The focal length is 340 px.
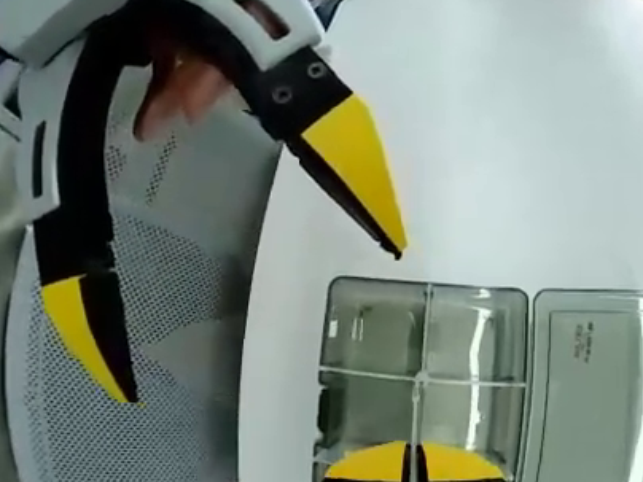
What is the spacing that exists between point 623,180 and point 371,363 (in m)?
0.270

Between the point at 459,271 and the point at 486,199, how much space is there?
0.207 ft

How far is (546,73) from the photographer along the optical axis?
266 millimetres

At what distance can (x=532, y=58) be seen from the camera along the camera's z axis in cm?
27.9

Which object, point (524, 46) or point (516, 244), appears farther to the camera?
point (524, 46)

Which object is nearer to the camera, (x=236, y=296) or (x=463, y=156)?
(x=463, y=156)

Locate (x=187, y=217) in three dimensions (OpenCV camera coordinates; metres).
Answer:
(-0.111, -0.022, 0.259)

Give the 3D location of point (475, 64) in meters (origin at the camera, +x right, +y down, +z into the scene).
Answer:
(0.145, -0.193, 0.291)

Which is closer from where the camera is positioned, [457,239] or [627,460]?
[627,460]

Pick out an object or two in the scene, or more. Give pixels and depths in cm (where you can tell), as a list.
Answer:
- thin clear divider (414, 415)
- white table (583, 112): 23.9 cm
- clear compartment box (422, 384)

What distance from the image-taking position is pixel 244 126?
0.941 feet

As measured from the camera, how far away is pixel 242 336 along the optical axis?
282 millimetres

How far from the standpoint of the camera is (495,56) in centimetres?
29.0

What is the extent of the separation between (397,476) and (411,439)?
0.140 metres

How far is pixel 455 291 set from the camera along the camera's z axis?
180mm

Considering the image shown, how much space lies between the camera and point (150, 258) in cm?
23.7

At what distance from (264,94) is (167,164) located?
19.1 centimetres

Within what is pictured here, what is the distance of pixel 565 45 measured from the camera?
277mm
